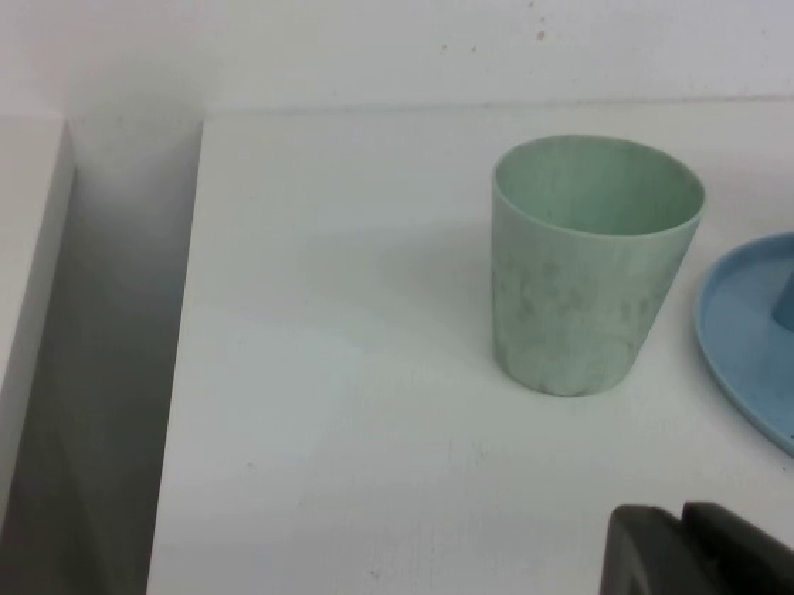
the pale green cup near <591, 259> measured length: 11cm
width of the pale green cup near <591, 259>: 7cm
the pale green cup near <591, 259> z-depth: 31cm
